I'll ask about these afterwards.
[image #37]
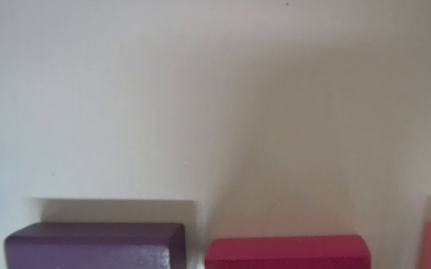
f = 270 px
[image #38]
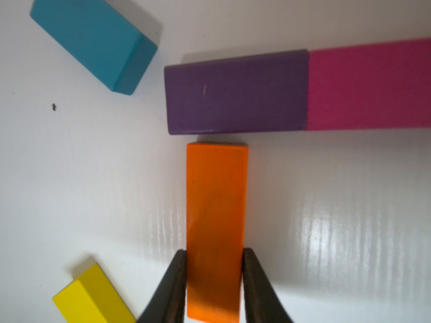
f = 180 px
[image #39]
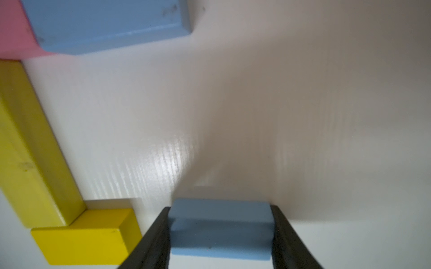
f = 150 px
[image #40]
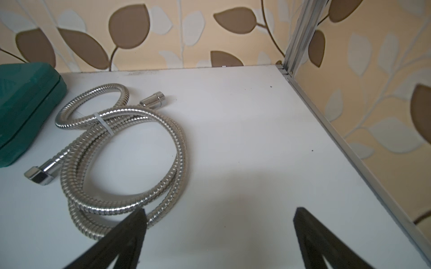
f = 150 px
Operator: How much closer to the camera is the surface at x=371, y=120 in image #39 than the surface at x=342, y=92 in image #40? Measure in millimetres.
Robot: 206
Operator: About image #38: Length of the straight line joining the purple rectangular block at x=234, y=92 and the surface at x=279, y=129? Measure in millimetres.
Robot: 24
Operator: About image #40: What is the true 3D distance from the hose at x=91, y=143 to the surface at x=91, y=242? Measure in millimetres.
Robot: 122
